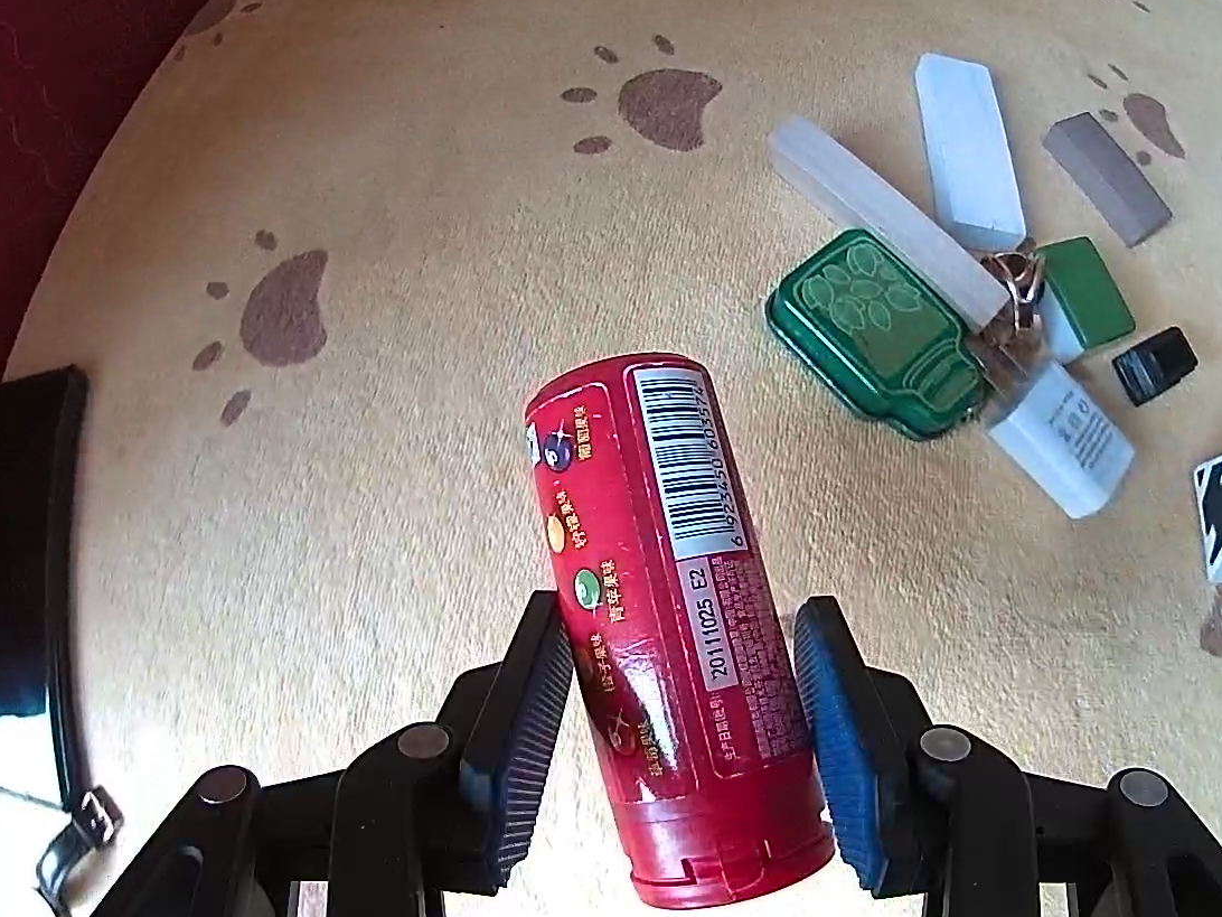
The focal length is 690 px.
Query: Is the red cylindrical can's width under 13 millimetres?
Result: Nope
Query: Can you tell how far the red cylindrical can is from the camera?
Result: ~98 millimetres
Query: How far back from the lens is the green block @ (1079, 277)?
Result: ~206 millimetres
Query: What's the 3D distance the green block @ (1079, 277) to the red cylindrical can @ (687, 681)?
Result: ~197 millimetres
